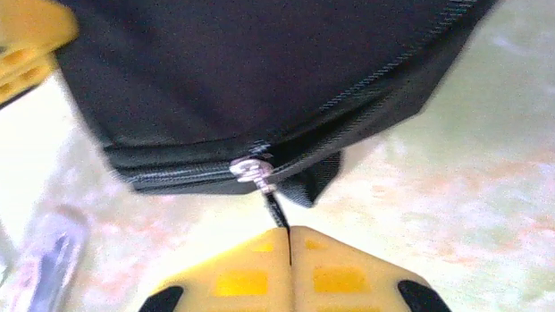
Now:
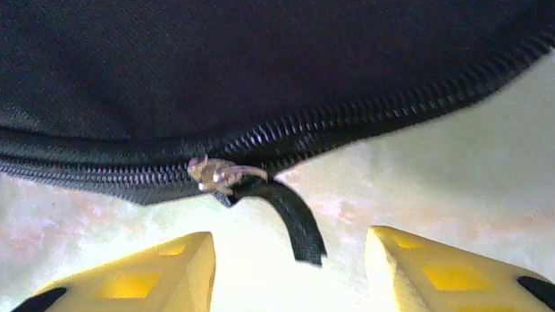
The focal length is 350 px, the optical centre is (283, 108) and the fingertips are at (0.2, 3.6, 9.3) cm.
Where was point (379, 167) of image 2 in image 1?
[392, 151]
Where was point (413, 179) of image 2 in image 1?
[422, 154]
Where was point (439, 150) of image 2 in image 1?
[435, 127]
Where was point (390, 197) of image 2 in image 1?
[408, 172]
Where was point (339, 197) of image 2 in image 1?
[369, 181]
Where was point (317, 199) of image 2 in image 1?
[352, 187]
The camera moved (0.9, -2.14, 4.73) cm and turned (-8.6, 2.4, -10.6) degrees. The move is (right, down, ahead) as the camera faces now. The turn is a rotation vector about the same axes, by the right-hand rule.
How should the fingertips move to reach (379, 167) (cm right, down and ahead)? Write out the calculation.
Same point in image 1: (392, 151)
Lens distortion: small
Without the rotation = (392, 151) rotated by (8.6, -2.4, 10.6) degrees = (370, 116)
Shift in y = 116 - 167 = -51 px
Pixels from centre = 116 - 108 = 8 px
Depth = (focal length · move down - pixels from centre · move ahead) / shift = (350 · (-2.14) - 8 · 4.73) / (-51) = (-749 - 37.84) / (-51) = -786.84 / (-51) = 15.4 cm
Right of the camera = (x - centre x) · depth / focal length = (379 - 283) · 15.4 / 350 = 4.2 cm
Down from the camera = (y - centre y) · depth / focal length = (167 - 108) · 15.4 / 350 = 2.6 cm
Offset = (right, down, depth) - fingertips = (4.2, 2.6, 15.4) - (0.2, 3.6, 9.3) = (4.0, -1.0, 6.1) cm
Would closing now pinch that exact spot? no
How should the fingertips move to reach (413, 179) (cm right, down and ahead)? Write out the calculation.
Same point in image 1: (422, 154)
Lens distortion: small
Without the rotation = (422, 154) rotated by (8.6, -2.4, 10.6) degrees = (398, 124)
Shift in y = 124 - 179 = -55 px
Pixels from centre = 124 - 108 = 16 px
Depth = (focal length · move down - pixels from centre · move ahead) / shift = (350 · (-2.14) - 16 · 4.73) / (-55) = (-749 - 75.68) / (-55) = -824.68 / (-55) = 15.0 cm
Right of the camera = (x - centre x) · depth / focal length = (413 - 283) · 15.0 / 350 = 5.6 cm
Down from the camera = (y - centre y) · depth / focal length = (179 - 108) · 15.0 / 350 = 3.0 cm
Offset = (right, down, depth) - fingertips = (5.6, 3.0, 15.0) - (0.2, 3.6, 9.3) = (5.4, -0.6, 5.7) cm
Would closing now pinch that exact spot? no
